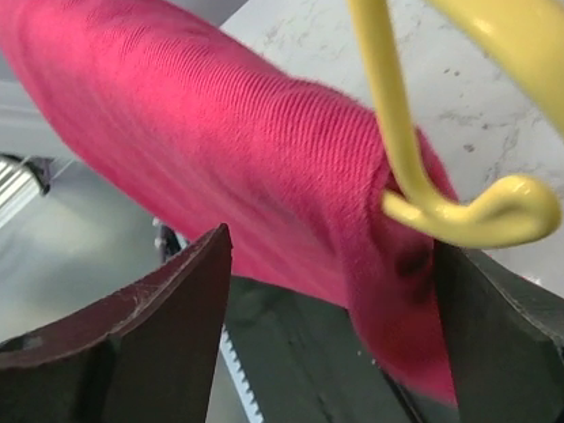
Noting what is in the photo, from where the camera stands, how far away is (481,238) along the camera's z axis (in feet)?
0.292

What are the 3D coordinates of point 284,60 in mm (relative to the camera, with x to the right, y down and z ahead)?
(4, -189, 655)

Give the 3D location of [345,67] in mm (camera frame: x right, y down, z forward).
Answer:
(73, -165, 593)

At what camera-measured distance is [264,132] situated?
125mm

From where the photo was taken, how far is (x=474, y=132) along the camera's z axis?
47.3cm

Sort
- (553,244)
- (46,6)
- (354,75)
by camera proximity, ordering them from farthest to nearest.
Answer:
1. (354,75)
2. (553,244)
3. (46,6)

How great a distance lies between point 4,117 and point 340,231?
1.370 feet

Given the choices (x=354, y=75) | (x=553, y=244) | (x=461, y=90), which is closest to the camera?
(x=553, y=244)

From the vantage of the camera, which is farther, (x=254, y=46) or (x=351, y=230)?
(x=254, y=46)

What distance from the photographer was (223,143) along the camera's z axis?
0.448 feet

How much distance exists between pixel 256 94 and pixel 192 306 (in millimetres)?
52

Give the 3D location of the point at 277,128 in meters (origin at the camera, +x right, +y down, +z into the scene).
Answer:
(-0.001, -0.019, 0.123)

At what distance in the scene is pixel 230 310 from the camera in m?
0.546

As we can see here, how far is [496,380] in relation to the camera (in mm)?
92

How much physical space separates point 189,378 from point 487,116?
433 mm

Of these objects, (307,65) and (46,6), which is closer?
(46,6)

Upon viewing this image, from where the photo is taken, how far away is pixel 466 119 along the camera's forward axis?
483mm

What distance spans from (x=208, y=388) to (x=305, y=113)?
0.219 ft

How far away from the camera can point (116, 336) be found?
0.081m

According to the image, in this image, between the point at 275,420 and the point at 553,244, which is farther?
the point at 275,420

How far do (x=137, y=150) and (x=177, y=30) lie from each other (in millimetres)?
58

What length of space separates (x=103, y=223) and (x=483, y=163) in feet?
1.609

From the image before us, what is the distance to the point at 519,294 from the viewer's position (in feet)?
0.303
